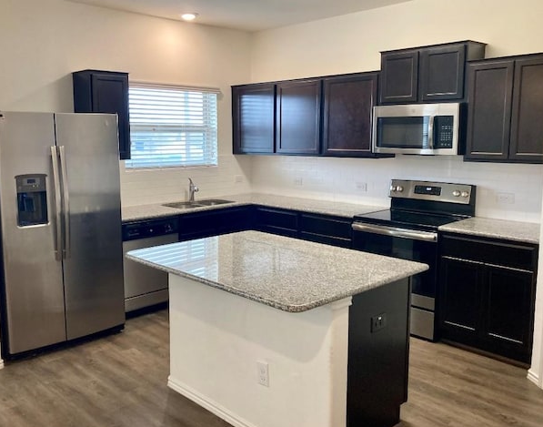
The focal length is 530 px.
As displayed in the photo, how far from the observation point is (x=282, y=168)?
20.0 feet

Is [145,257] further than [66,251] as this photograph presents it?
No

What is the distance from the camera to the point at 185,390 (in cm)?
331

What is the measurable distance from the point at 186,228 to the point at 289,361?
265 cm

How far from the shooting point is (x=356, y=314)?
2571 mm

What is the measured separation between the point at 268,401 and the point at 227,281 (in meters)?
0.70

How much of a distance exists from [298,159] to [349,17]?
1545 mm

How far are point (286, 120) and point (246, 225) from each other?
1.16m

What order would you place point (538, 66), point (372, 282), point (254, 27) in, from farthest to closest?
point (254, 27) → point (538, 66) → point (372, 282)

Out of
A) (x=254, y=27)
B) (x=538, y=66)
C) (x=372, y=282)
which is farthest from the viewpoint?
(x=254, y=27)

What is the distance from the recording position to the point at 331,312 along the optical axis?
236 cm

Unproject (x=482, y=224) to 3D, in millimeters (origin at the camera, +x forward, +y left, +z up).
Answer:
(4084, -1616, -84)

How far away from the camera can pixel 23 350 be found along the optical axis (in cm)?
387

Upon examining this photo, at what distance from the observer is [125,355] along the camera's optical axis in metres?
3.96

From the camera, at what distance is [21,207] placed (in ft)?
12.4

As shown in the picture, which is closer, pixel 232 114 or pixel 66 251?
pixel 66 251

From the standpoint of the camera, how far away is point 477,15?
4.31 metres

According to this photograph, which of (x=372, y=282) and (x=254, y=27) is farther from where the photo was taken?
(x=254, y=27)

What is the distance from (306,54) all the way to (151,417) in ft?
13.1

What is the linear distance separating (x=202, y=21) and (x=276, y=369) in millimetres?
4038

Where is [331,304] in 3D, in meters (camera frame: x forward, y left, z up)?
(2.34, -0.26, -0.40)

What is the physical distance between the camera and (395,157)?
16.3ft

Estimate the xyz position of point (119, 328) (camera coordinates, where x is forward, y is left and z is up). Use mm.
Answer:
(4432, 1257, -949)
